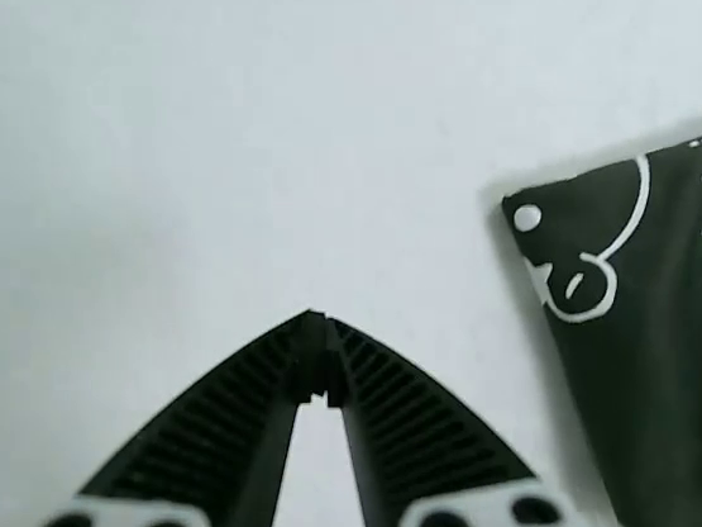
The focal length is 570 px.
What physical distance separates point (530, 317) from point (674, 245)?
6.5cm

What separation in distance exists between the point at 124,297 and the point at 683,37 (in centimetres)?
27.5

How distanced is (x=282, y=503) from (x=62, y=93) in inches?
8.70

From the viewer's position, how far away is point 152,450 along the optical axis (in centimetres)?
8.8

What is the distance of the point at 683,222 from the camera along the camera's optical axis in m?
0.237

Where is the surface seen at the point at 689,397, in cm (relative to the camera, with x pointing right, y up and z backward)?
(13.7, -5.4, -23.3)

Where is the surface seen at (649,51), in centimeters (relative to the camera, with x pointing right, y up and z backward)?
(12.9, 9.2, -24.5)

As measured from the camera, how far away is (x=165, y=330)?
26.8 cm

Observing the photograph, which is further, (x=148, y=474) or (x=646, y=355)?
(x=646, y=355)

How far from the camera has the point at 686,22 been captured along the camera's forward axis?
0.798 ft

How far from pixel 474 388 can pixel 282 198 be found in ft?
0.398

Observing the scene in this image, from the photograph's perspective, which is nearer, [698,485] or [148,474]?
[148,474]

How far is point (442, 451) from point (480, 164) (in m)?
0.186

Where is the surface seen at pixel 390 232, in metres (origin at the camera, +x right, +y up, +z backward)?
(0.018, 0.014, -0.257)

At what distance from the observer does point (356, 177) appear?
260 millimetres

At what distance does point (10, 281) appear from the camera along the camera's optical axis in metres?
0.278

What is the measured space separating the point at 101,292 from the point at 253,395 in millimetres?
198

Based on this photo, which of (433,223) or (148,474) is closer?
(148,474)

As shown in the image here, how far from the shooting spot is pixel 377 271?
258 millimetres

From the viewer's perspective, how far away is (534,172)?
25.1 cm

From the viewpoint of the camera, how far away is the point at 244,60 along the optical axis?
268 millimetres
